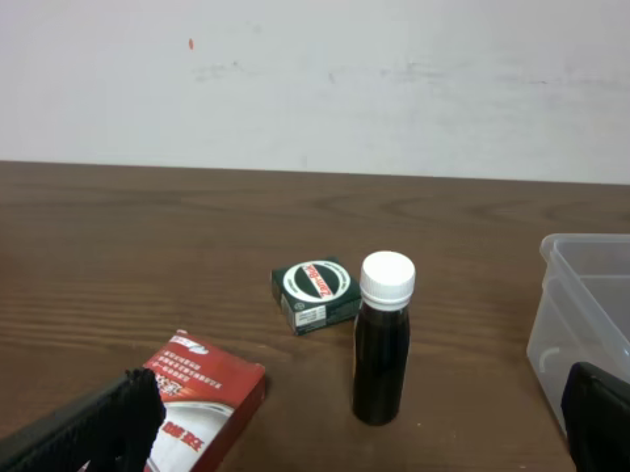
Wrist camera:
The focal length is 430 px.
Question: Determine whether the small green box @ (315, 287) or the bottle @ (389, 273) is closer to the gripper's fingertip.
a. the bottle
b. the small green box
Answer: a

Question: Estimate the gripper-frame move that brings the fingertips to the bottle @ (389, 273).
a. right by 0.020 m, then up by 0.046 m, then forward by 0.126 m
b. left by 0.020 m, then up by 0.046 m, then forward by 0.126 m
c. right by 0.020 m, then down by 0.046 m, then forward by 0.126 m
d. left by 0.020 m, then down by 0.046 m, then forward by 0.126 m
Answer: c

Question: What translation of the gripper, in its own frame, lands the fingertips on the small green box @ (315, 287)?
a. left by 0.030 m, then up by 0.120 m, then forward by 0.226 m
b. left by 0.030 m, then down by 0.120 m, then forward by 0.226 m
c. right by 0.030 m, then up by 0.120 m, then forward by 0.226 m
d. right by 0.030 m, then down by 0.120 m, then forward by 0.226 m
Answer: b

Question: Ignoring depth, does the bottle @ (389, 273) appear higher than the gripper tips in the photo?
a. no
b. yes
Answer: b

